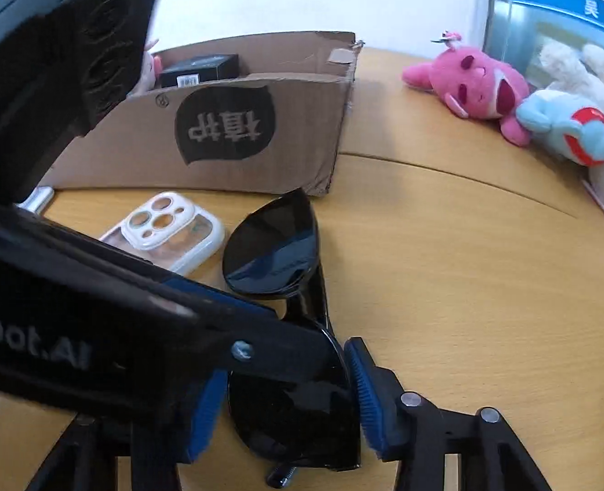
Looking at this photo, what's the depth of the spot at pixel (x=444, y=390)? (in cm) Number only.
10.9
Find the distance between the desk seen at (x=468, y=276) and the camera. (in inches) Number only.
6.0
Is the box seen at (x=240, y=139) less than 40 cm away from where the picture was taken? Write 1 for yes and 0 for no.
1
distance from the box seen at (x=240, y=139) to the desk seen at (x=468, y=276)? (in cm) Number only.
16.8
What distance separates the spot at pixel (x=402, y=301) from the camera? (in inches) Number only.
5.6
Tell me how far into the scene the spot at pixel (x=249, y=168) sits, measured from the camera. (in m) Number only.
0.185
